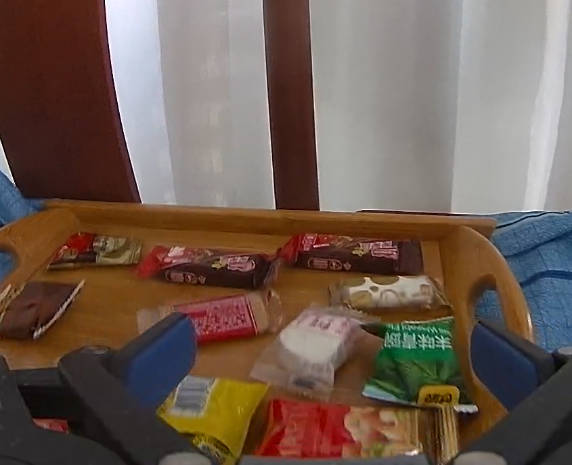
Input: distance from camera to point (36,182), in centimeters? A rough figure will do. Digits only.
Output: 42
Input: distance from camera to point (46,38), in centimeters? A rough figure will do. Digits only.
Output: 34
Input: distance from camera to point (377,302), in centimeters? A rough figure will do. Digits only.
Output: 28
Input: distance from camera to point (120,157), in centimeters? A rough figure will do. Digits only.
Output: 39
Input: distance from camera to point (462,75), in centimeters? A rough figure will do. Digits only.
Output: 37
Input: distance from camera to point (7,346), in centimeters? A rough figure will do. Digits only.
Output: 27
